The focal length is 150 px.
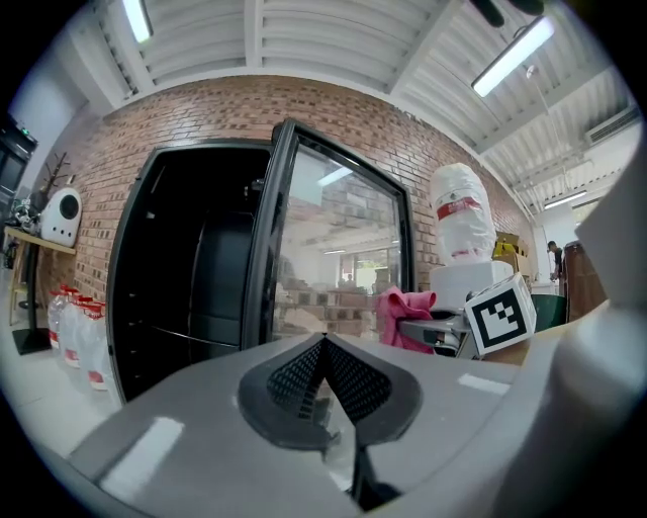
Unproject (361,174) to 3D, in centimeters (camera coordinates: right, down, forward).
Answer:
(9.0, -20.1, 33.2)

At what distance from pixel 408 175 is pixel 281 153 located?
99.0cm

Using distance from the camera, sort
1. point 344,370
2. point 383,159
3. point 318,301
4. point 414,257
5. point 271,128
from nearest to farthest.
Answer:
point 344,370, point 318,301, point 414,257, point 271,128, point 383,159

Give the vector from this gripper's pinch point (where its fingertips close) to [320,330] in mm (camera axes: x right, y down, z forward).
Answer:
(-13, 72, 142)

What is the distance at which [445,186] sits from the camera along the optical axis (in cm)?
53.9

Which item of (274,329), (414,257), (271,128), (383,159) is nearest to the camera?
(274,329)

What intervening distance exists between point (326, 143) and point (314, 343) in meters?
0.34

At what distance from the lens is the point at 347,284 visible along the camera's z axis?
0.29 metres

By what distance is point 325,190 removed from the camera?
0.29m

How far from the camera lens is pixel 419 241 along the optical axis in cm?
78.7

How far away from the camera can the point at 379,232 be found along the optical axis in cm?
35.2

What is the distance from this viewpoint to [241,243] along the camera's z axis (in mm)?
528

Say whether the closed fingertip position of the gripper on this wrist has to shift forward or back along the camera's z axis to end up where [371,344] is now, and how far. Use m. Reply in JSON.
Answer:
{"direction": "back", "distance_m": 0.022}

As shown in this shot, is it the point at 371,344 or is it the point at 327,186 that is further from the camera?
the point at 327,186

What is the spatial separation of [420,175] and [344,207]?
0.99 m

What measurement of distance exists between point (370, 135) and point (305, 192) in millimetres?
1006

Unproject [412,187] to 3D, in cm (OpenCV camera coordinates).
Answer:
(57.6, -45.8, 85.2)

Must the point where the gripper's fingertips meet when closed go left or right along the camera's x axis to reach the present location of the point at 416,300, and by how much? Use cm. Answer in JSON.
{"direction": "right", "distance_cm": 14.2}

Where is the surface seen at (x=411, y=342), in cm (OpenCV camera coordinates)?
(14.0, 13.3, 20.4)

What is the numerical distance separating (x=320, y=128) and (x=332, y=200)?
83.5 cm

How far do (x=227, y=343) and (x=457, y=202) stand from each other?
104.5 centimetres

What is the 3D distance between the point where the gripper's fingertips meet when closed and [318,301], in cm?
14.8

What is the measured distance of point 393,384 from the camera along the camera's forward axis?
0.05m

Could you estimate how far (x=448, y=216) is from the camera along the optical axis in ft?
1.74

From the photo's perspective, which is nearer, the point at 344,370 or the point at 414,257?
the point at 344,370

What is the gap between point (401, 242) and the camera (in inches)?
14.79

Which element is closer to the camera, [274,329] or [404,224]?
[274,329]
